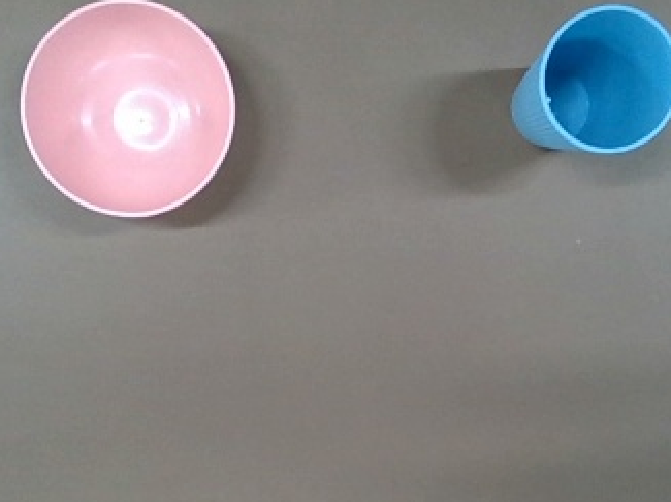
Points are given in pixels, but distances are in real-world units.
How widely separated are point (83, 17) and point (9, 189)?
134mm

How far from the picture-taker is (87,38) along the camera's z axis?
52.5cm

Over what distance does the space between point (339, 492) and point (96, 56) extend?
35.0cm

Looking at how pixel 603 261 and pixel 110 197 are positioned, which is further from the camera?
pixel 603 261

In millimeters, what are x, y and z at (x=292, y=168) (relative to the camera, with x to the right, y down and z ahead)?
(-31, -57, 572)

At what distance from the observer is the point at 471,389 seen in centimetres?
58.3

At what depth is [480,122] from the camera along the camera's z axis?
0.580m

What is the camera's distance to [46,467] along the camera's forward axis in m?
0.565

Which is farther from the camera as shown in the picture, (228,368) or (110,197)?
(228,368)

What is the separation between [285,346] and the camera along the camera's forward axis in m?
0.575

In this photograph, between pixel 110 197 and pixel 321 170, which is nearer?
pixel 110 197

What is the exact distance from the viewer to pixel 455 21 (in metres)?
0.577

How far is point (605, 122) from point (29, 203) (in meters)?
0.402

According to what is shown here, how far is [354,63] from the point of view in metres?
0.574

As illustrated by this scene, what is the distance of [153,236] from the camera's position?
567 mm

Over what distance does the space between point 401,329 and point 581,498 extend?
0.613 ft

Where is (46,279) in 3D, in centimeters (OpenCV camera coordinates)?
(-20.7, 2.1, 56.3)

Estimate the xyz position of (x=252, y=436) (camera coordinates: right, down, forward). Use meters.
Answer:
(-0.061, 0.136, 0.574)

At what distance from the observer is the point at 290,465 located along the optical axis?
1.891 ft

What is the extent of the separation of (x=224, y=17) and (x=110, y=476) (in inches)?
13.30

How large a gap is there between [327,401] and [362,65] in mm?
241
